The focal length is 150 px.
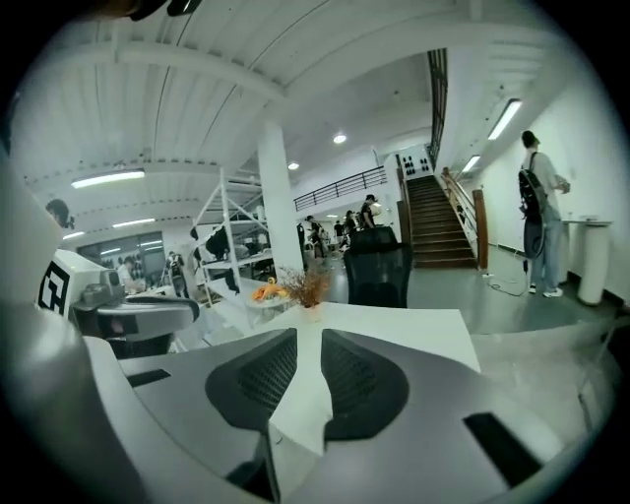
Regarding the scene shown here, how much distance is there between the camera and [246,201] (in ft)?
6.577

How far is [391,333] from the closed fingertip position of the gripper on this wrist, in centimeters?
49.9

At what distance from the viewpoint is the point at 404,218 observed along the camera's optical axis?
7.569ft

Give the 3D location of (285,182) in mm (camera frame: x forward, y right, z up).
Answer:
(1577, -301, 806)

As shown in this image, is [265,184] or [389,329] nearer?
[389,329]

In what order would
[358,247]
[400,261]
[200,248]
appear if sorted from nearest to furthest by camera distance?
[400,261] < [358,247] < [200,248]

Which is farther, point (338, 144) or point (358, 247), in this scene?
point (338, 144)

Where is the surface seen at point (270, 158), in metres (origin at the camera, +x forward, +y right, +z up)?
(1.432, -0.461, 1.035)

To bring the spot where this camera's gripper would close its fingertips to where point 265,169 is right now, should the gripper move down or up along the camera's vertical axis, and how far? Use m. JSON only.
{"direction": "up", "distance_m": 0.986}

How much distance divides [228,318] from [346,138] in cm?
697.1

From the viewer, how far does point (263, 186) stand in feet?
5.069

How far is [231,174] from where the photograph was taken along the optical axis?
2368 mm

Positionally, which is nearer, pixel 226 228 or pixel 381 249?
pixel 381 249

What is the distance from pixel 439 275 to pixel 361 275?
179.0cm

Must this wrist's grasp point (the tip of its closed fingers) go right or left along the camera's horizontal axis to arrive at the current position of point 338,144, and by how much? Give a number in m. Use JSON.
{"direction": "right", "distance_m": 1.082}

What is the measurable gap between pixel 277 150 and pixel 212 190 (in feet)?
8.143

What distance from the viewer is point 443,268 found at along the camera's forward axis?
2048 mm

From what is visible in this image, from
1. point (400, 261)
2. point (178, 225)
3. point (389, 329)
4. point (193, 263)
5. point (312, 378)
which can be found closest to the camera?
point (312, 378)

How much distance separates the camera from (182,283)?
3140mm

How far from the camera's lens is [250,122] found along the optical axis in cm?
151.7

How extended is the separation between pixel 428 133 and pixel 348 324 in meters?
8.101

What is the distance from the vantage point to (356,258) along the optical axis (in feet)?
3.548

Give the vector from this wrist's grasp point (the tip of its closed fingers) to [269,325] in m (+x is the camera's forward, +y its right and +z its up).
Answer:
(0.534, -0.195, -0.282)

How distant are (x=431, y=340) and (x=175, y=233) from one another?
19.988ft

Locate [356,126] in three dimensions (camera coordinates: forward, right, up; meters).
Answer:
(4.340, 1.620, 4.652)

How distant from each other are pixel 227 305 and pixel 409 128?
8398 millimetres

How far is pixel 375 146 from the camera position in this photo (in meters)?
5.526
